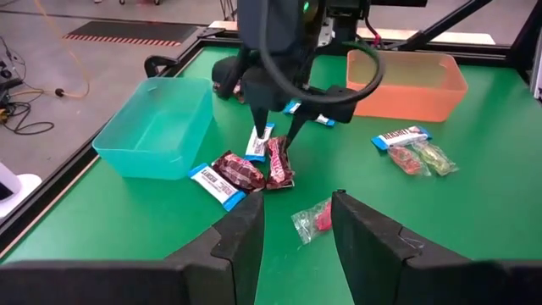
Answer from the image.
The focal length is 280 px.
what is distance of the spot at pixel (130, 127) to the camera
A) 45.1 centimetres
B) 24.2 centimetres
A

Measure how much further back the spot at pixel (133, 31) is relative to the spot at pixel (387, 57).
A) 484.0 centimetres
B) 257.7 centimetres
B

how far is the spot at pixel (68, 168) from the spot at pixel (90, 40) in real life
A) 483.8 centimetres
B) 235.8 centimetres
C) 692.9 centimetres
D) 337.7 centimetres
D

